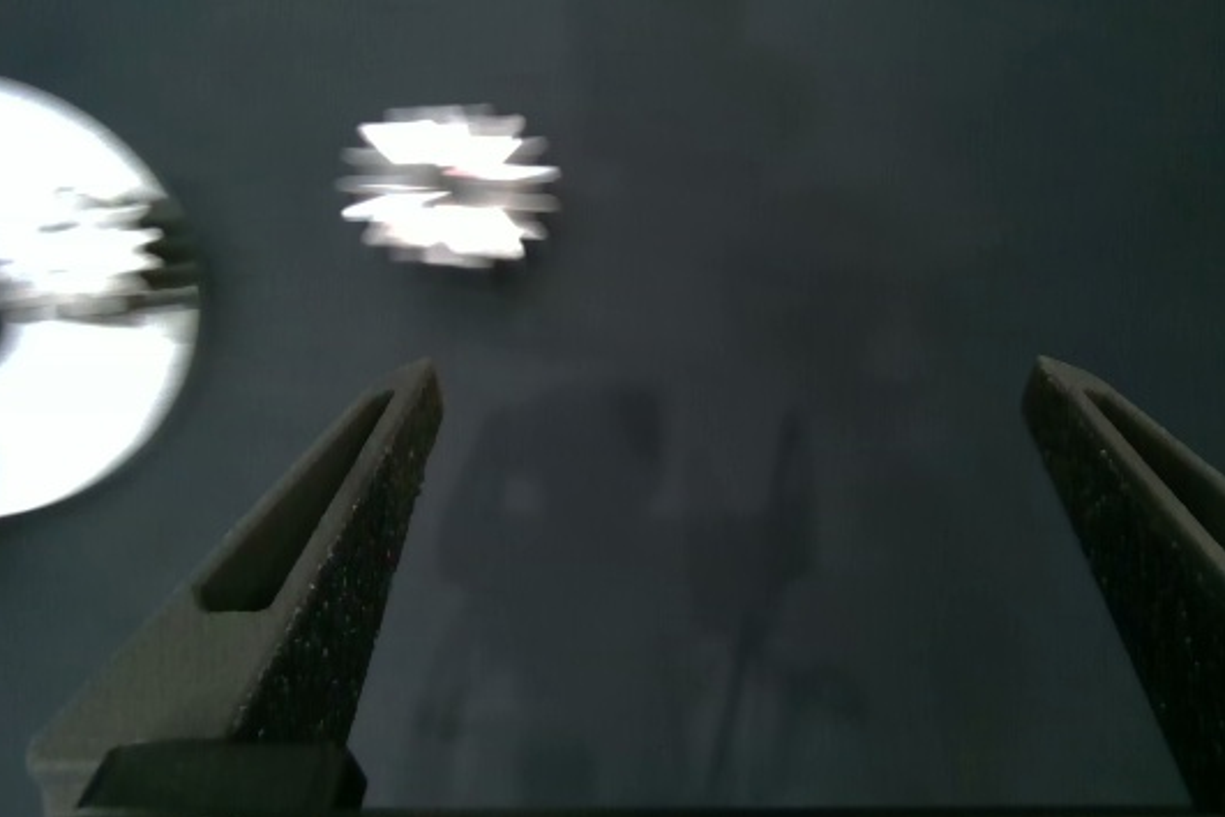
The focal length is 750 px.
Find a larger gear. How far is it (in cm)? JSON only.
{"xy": [451, 185], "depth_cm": 23.0}
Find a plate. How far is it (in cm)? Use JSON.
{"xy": [54, 393], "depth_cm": 23.3}
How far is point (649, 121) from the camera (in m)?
0.257
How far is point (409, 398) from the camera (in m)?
0.110
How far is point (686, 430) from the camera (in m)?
0.264
